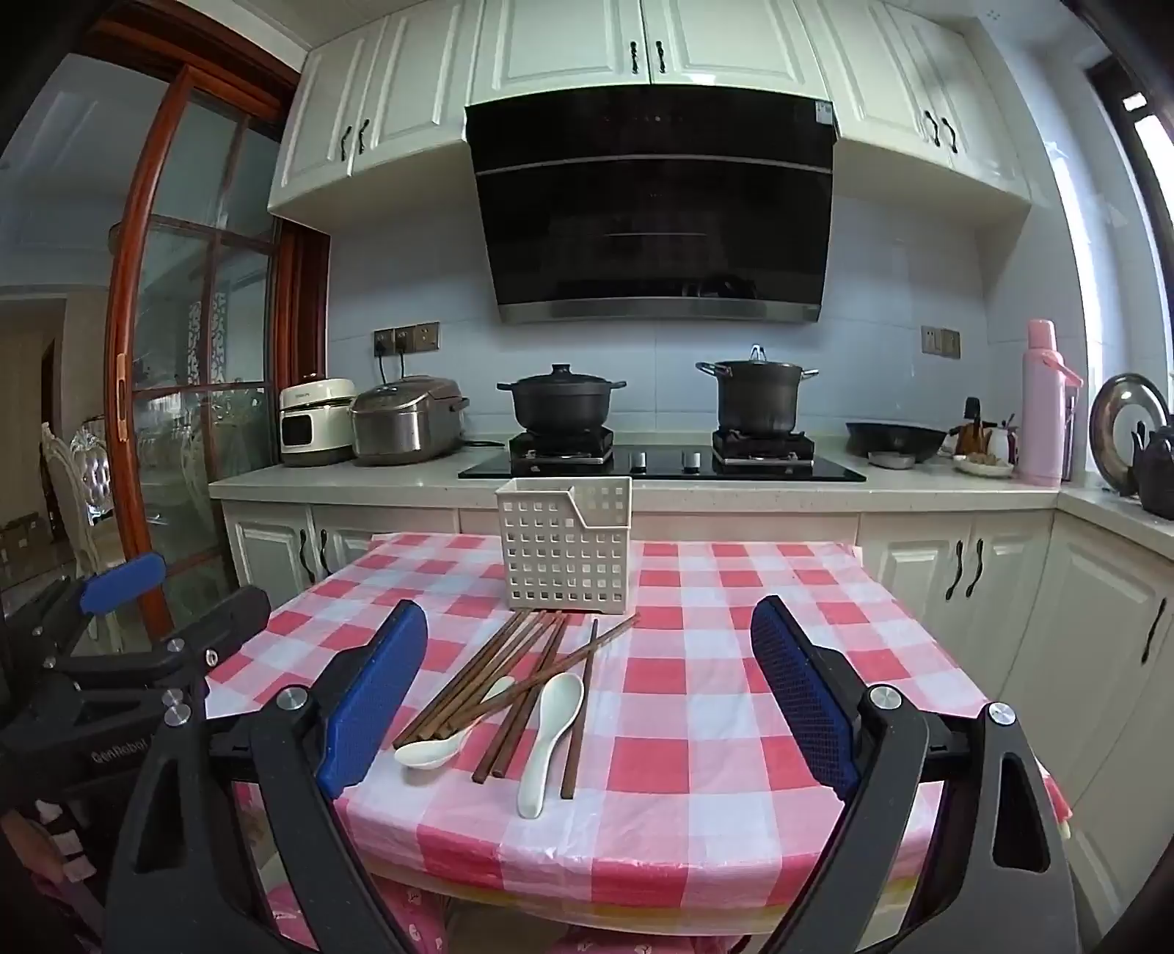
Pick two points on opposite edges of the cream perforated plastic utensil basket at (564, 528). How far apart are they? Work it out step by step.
Actual size ~ 14.2 cm
Opposite edges: (502, 545), (627, 545)
Size in the image = 627 - 502 = 125 px
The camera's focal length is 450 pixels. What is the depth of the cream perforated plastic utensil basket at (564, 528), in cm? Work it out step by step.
Depth = focal length * actual size / size in the image = 450 * 14.2 / 125 = 51.1 cm
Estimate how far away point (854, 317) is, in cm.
116.0
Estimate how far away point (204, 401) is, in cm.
100.2
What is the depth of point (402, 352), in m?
1.38
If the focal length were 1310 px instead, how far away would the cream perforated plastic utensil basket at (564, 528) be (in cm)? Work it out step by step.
Depth = focal length * actual size / size in the image = 1310 * 14.2 / 125 = 148.8 cm
